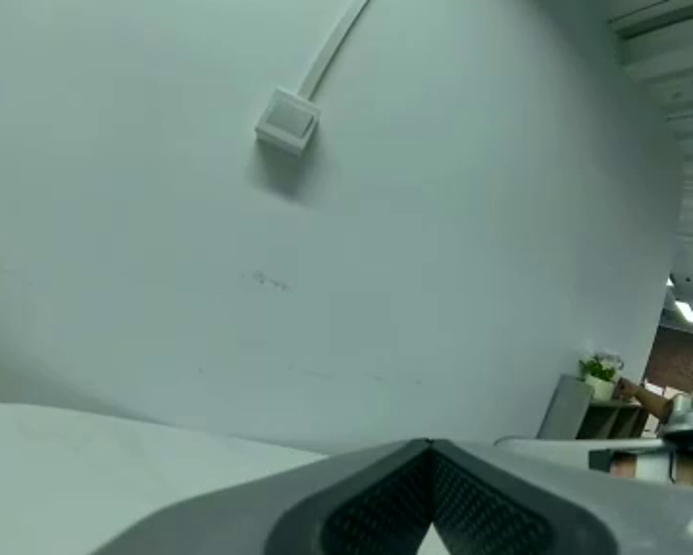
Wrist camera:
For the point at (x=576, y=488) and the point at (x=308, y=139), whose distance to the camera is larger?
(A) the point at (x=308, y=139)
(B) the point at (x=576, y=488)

A

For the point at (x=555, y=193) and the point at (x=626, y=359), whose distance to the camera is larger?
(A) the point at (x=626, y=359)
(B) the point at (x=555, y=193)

A

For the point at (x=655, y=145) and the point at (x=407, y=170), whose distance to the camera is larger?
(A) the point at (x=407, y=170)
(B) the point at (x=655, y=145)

B

